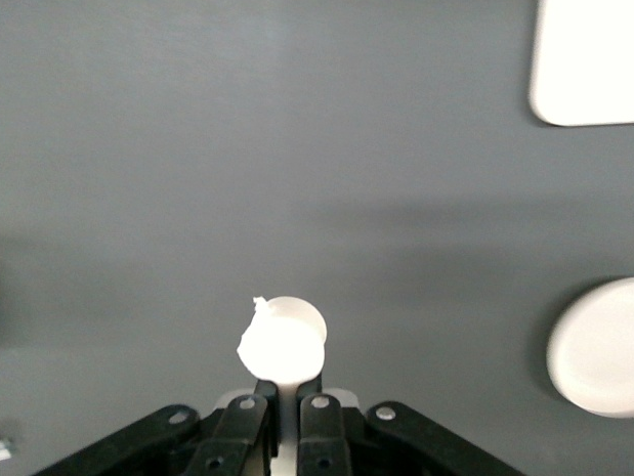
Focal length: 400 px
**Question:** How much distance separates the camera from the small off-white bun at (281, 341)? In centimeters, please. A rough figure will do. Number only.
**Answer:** 13

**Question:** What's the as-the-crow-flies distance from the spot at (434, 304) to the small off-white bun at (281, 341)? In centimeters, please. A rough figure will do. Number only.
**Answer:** 41

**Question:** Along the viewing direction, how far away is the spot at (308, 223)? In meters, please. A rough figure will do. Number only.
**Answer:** 0.47

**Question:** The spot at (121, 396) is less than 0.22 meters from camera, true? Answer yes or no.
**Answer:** No.

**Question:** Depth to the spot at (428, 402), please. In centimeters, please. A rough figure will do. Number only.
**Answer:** 55

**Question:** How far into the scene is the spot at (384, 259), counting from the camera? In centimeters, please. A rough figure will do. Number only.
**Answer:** 48

